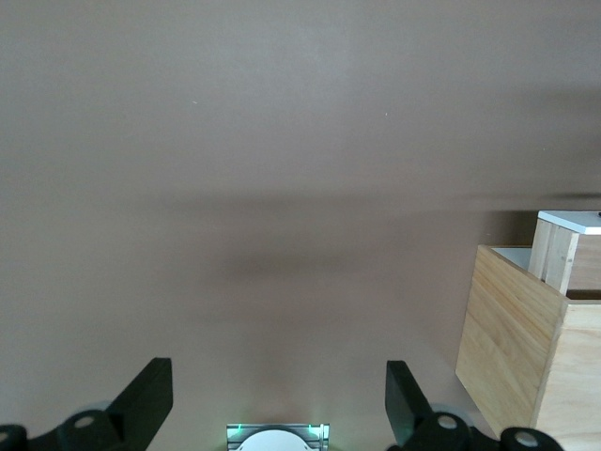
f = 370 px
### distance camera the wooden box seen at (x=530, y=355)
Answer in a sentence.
The z-distance from the camera to the wooden box seen at (x=530, y=355) is 0.465 m.

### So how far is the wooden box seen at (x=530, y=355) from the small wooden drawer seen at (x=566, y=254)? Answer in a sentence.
Taking depth into account, the wooden box seen at (x=530, y=355) and the small wooden drawer seen at (x=566, y=254) are 0.142 m apart.

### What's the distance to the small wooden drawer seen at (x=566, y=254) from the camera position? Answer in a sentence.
The small wooden drawer seen at (x=566, y=254) appears at a camera distance of 0.420 m.

